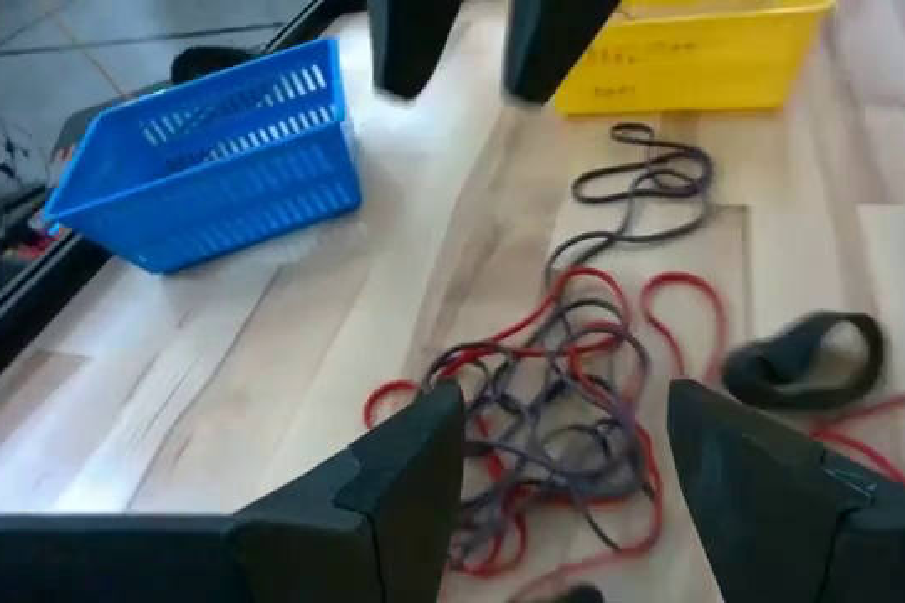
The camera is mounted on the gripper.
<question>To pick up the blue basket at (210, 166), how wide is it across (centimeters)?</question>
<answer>14.5</answer>
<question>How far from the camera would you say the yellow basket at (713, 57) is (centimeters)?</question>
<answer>26.7</answer>
